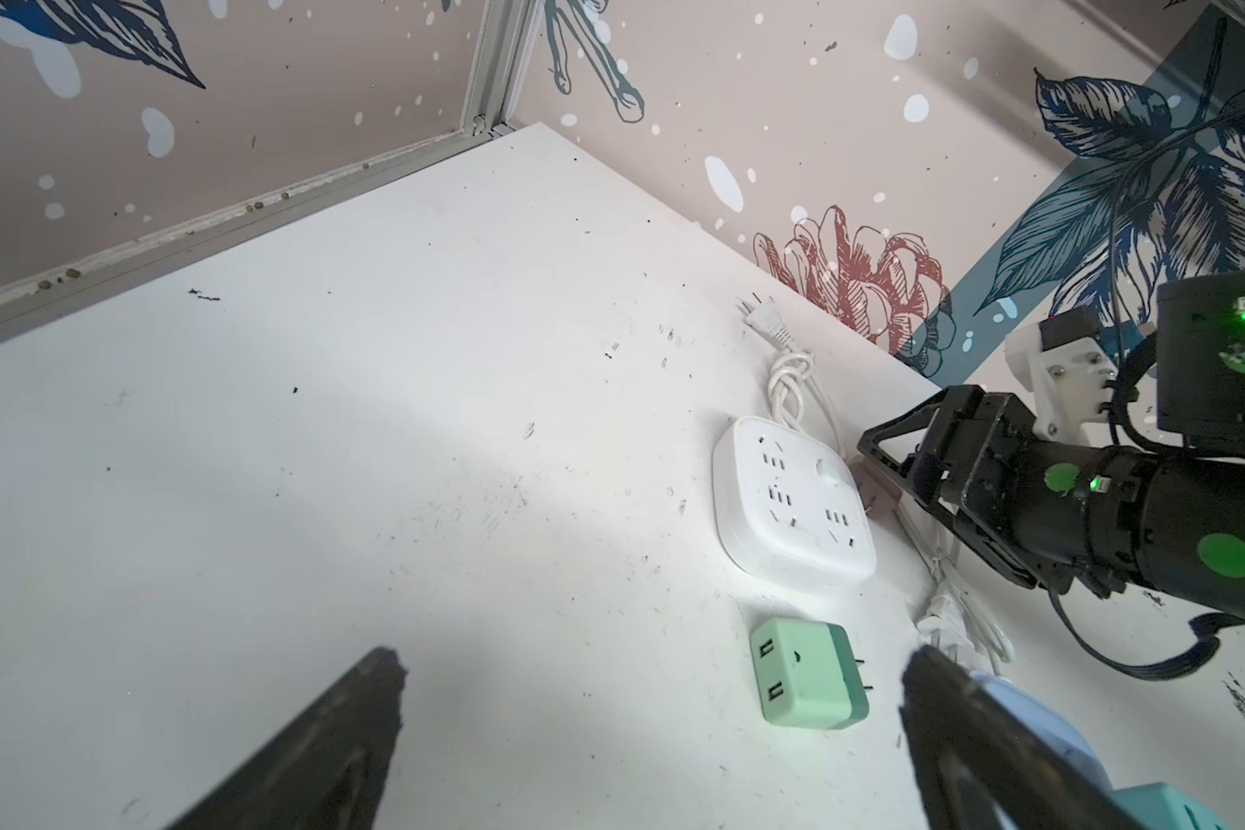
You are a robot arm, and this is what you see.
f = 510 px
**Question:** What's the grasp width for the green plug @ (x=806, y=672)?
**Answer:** Approx. 5.0cm

